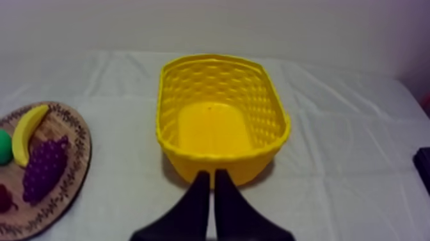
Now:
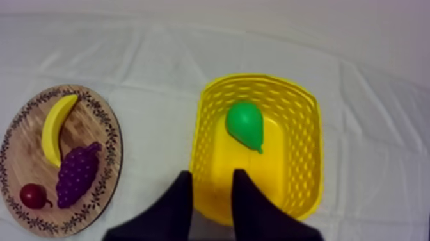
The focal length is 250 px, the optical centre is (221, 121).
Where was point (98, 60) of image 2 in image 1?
[67, 83]
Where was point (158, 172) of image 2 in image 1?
[127, 160]
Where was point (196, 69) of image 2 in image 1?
[155, 80]
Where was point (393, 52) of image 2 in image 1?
[325, 43]
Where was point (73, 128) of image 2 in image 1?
[43, 135]
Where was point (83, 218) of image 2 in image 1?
[50, 213]
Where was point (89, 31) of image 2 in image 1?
[58, 65]
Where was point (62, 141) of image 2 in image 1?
[31, 147]
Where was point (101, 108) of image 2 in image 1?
[70, 115]
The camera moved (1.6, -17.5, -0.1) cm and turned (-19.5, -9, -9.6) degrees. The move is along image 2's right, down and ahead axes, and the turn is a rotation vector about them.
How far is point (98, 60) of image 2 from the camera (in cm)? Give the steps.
In image 1: (67, 83)
Lens distortion: too large to triangulate
Depth: about 47.6 cm
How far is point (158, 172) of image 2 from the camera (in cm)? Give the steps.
In image 1: (127, 160)
Lens distortion: too large to triangulate
Depth: about 39.7 cm
